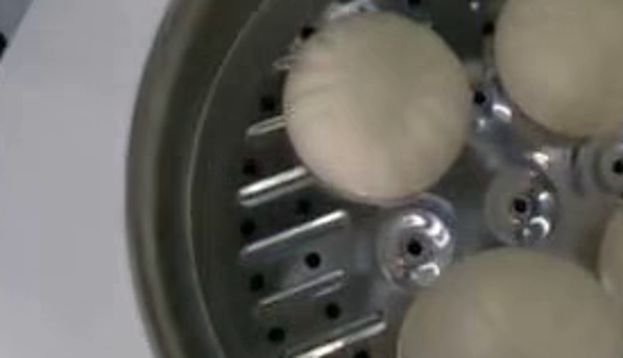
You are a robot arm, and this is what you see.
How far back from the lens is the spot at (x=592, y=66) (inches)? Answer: 11.5 in
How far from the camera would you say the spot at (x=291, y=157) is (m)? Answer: 0.326 m
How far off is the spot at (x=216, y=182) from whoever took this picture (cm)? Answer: 32.0 cm
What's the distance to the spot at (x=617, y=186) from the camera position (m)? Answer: 0.318 m
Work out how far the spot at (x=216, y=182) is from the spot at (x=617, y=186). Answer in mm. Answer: 175 mm
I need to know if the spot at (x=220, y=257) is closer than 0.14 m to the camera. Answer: no
